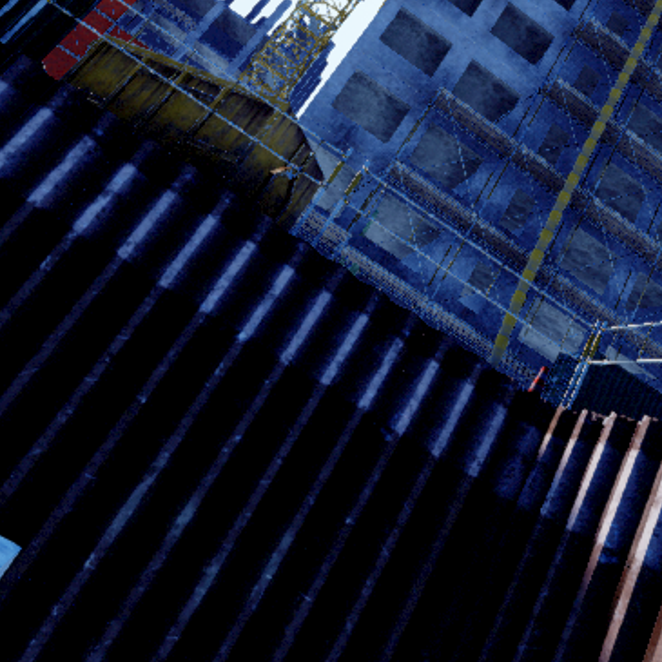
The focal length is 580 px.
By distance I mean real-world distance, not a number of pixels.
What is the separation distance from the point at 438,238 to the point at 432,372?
1809 cm

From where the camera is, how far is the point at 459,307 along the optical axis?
78.0 ft

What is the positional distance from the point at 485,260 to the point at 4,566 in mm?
22245

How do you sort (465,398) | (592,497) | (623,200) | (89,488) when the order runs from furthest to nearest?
(623,200) → (465,398) → (89,488) → (592,497)

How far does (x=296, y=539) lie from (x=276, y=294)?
2.51 metres

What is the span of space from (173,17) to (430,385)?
48.9 meters

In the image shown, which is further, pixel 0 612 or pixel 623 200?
pixel 623 200

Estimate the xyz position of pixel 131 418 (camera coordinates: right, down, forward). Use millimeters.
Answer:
(-1907, 781, 6203)

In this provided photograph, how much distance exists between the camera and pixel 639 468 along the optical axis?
5334 millimetres

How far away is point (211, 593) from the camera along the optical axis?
6.34m

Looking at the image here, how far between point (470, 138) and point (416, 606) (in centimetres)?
2168

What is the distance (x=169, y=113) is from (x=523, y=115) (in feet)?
70.1

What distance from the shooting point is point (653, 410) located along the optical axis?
63.8 ft

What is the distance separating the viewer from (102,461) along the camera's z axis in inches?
242

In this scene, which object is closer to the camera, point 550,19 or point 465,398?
point 465,398

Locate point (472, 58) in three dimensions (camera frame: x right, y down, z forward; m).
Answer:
(6.51, -12.58, 24.59)

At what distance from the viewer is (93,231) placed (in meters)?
6.26

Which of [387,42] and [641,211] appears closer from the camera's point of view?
[641,211]

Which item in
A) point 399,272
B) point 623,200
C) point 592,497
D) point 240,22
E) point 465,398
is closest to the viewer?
point 592,497

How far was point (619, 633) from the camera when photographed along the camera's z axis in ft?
15.4

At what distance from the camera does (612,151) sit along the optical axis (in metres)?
25.7

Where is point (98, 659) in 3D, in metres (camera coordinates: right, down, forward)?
(-2.01, 2.84, 6.08)

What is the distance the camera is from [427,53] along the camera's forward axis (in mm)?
26778
